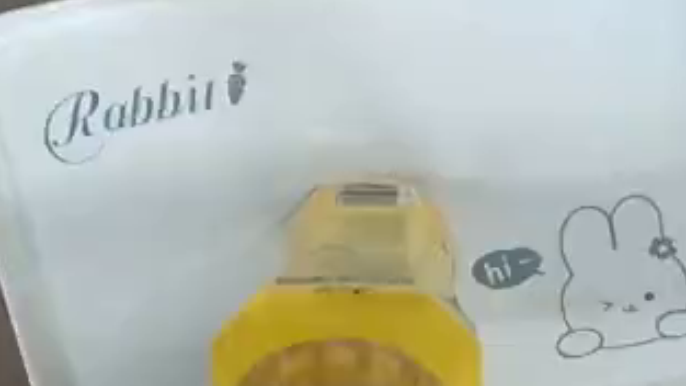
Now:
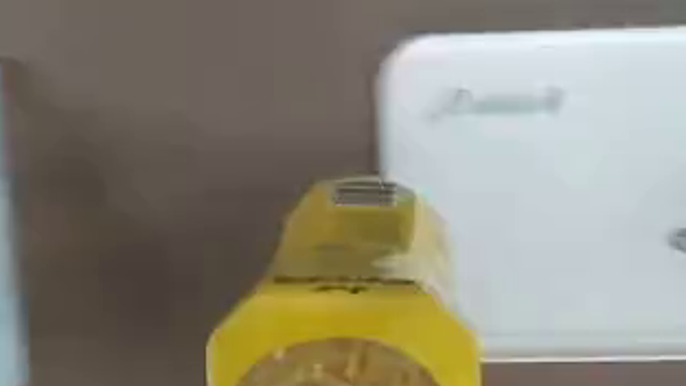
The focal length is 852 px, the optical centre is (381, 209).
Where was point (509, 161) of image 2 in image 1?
[189, 192]
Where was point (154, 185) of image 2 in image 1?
out of view
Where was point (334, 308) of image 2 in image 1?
moved
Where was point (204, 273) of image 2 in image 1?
out of view
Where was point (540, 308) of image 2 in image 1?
out of view
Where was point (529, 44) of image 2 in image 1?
out of view
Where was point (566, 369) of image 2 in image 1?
out of view
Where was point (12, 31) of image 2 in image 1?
out of view
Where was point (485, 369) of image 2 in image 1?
out of view
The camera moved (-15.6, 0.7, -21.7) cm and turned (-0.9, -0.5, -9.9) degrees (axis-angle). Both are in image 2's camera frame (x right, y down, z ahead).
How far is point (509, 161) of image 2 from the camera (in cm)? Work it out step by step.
Same point in image 1: (189, 192)
Lens distortion: small
Without the rotation = (189, 192) rotated by (0.9, 0.5, 9.9) degrees = (204, 147)
Disparity in x = 204 - 509 = -305 px
Pixels from centre = 204 - 381 = -177 px
Depth = (focal length * move right - pixels from centre * move ahead) / disparity = (852 * (-15.6) - (-177) * (-21.7)) / (-305) = (-13291.2 - 3840.9) / (-305) = -17132.1 / (-305) = 56.2 cm
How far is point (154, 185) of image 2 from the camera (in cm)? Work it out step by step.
Same point in image 1: out of view, so can't triangulate
Estimated depth ≈ 58.3 cm
